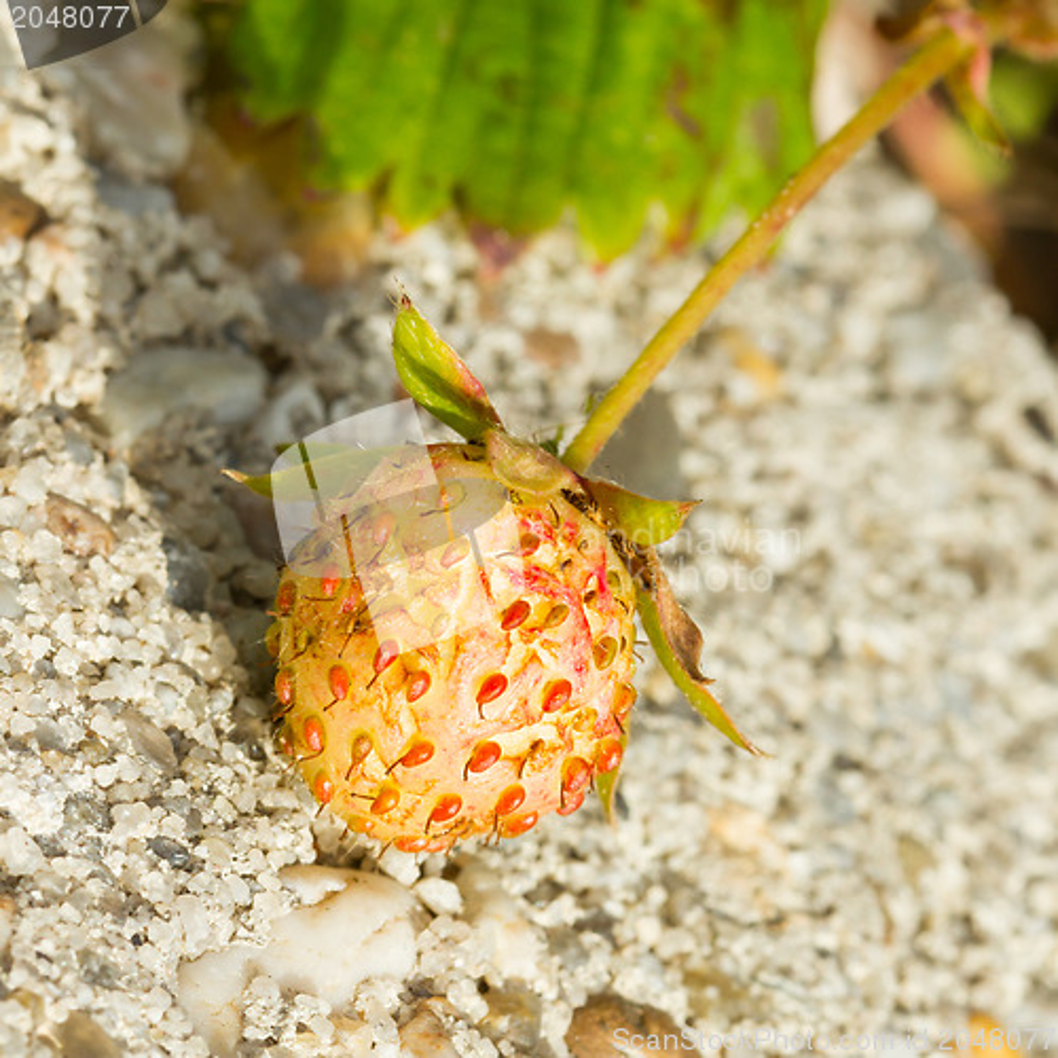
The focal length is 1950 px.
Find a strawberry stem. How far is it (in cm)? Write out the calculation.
Position in the image: (762, 238)
Edge pixels: (563, 458), (949, 30)
Size in the image = √((949 − 563)² + (458 − 30)²) = 576 px
Physical size ≈ 2.4 cm
Distance from the camera = focal length × physical size ÷ size in the image = 1950 × 2.4 ÷ 576 = 8.1 cm
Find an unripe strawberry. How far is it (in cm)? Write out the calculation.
Position in the image: (464, 621)
Edge pixels: (405, 299), (481, 832)
Size in the image = √((481 − 405)² + (832 − 299)²) = 538 px
Physical size ≈ 1.9 cm
Distance from the camera = focal length × physical size ÷ size in the image = 1950 × 1.9 ÷ 538 = 6.9 cm
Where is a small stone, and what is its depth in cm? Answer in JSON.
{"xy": [183, 390], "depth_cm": 8.2}
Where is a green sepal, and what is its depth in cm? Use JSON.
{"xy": [680, 648], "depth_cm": 6.9}
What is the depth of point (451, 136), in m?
0.094
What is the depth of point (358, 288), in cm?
9.3
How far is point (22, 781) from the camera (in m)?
0.065
